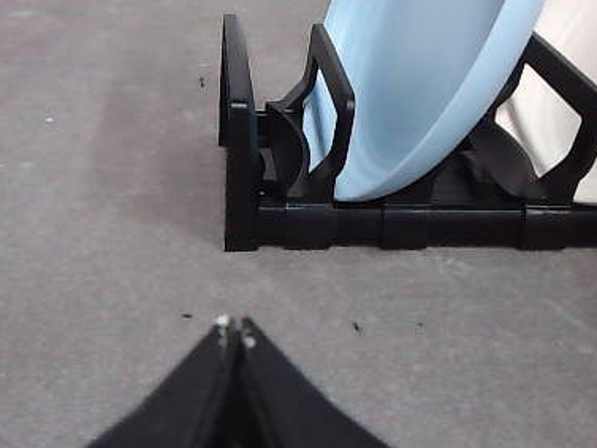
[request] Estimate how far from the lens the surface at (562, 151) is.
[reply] Roughly 0.404 m.
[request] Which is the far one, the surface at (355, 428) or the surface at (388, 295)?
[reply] Farther: the surface at (388, 295)
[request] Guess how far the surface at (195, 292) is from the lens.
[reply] I'd say 0.314 m.
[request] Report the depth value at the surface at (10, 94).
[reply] 0.449 m, roughly.
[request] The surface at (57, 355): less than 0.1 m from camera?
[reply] No.
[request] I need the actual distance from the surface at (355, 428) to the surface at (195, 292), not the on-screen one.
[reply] About 0.228 m.
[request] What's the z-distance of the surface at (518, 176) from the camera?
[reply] 0.376 m or so.
